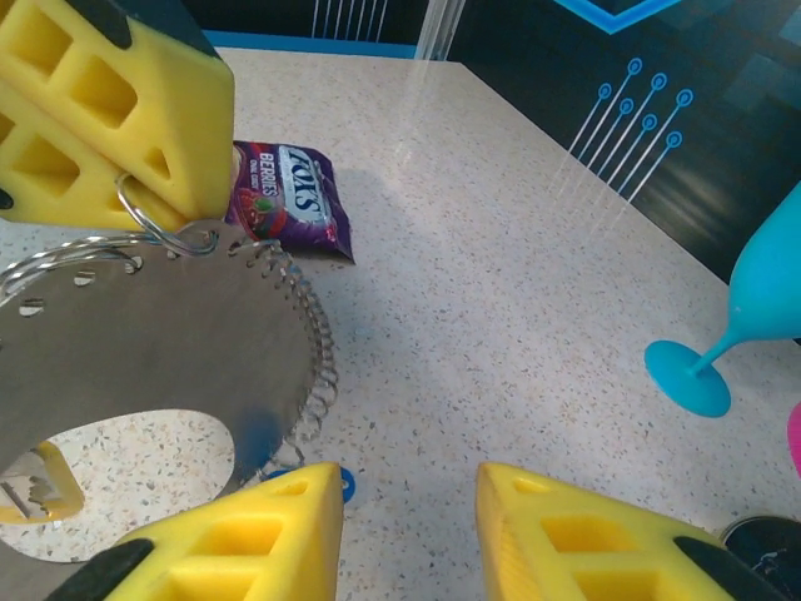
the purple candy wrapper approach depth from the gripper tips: 29.7 cm
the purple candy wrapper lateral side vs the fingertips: left
